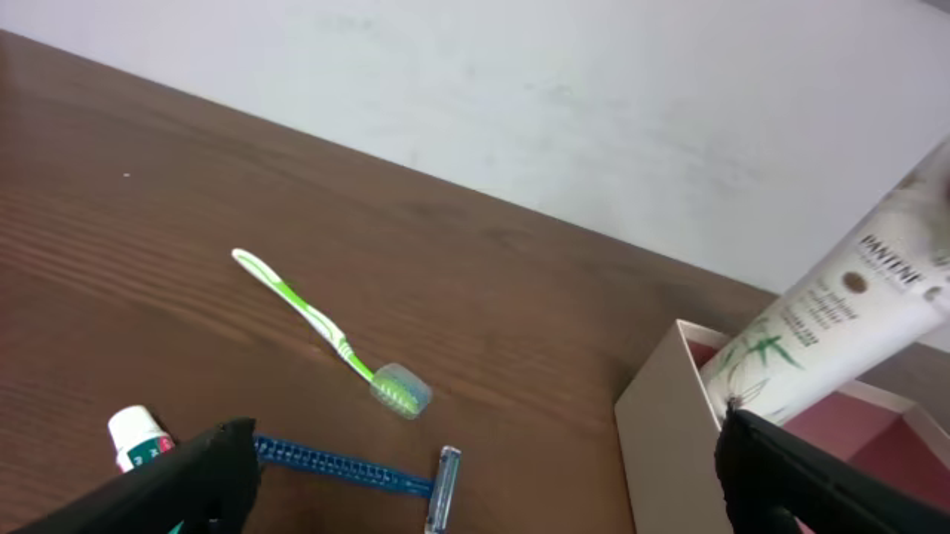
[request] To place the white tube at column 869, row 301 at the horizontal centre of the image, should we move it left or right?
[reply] Left.
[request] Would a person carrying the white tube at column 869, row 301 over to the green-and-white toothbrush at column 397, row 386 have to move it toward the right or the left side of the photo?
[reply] Left.
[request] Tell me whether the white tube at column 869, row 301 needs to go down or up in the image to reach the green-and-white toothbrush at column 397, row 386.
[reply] Down.
